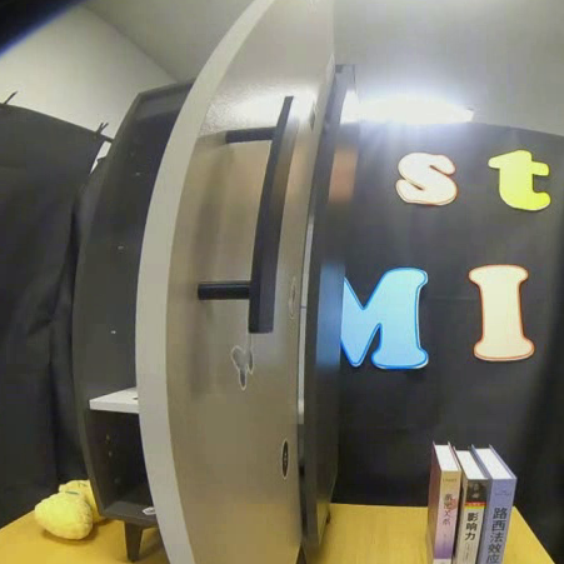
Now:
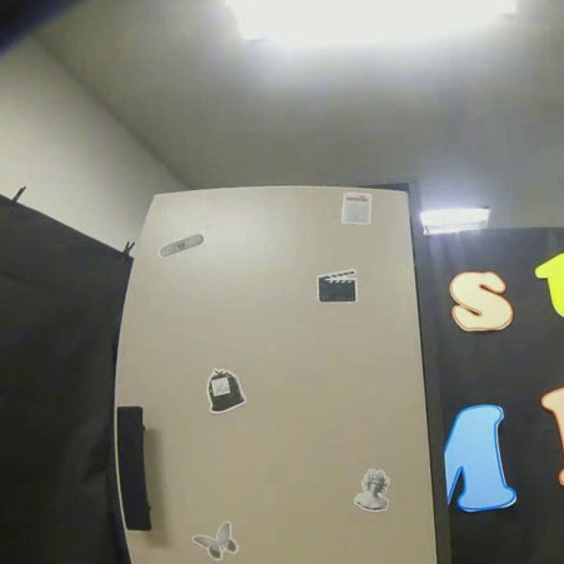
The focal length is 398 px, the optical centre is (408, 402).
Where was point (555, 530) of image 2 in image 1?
[463, 401]
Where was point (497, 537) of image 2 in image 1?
[404, 397]
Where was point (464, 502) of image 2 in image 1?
[377, 358]
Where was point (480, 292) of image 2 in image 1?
[429, 170]
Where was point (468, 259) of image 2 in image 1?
[423, 142]
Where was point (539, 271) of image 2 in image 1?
[493, 162]
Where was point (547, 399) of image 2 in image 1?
[474, 273]
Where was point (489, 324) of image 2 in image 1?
[431, 199]
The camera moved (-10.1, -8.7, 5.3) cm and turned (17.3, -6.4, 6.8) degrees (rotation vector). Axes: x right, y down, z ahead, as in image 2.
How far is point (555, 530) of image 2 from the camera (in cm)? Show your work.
Same point in image 1: (463, 401)
Lens distortion: too large to triangulate
Estimated depth: about 88.8 cm
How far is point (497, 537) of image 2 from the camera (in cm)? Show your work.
Same point in image 1: (404, 397)
Lens distortion: too large to triangulate
Estimated depth: about 89.9 cm
